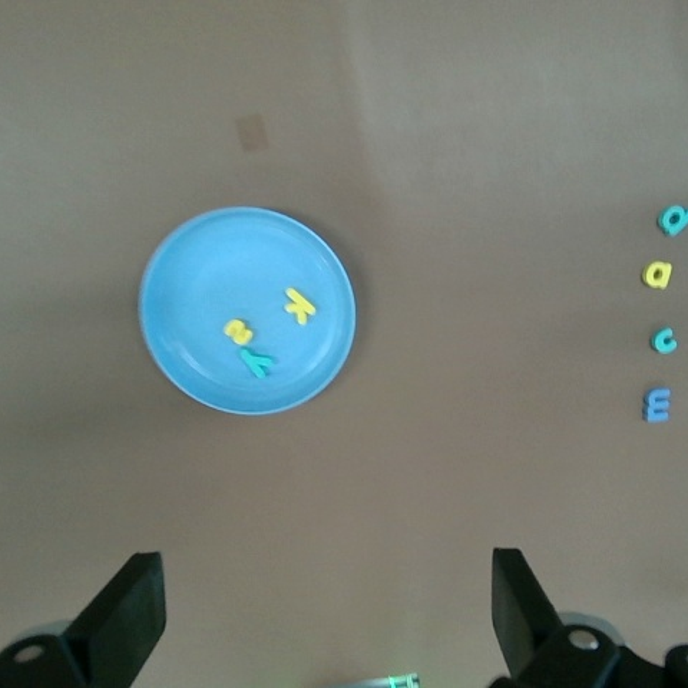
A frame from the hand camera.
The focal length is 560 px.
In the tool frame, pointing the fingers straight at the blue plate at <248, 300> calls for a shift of 10 cm to the left and 8 cm up.
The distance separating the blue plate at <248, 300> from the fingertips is 40 cm.
